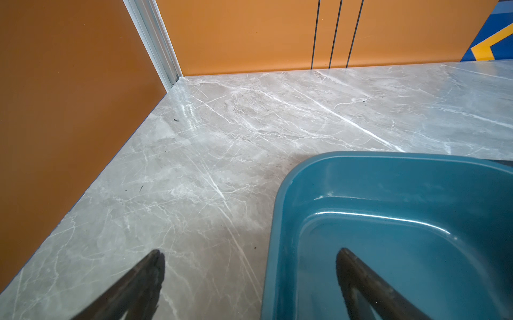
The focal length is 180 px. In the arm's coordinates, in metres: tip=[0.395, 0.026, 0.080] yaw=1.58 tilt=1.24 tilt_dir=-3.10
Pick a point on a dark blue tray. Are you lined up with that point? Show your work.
Dark blue tray: at (419, 212)
Going straight down, the gripper lands at: (258, 288)
Gap right in the picture ≈ 0.137 m
Gap up in the picture ≈ 0.041 m
Picture right, in the arm's axes = (cos(yaw), sin(yaw)) = (cos(1.58), sin(1.58)) = (-0.009, 1.000)
Picture up, in the arm's axes = (-sin(yaw), cos(yaw)) = (-1.000, -0.009)
Move = gap right × picture right + gap up × picture up = 0.137 × (-0.009, 1.000) + 0.041 × (-1.000, -0.009) = (-0.042, 0.137) m
Target = tip + move = (0.395, 0.026) + (-0.042, 0.137) = (0.353, 0.163) m
Length of the move = √((-0.042)² + 0.137²) = 0.143 m
Lined up (within 0.02 m)? 0.143 ≥ 0.02, so no
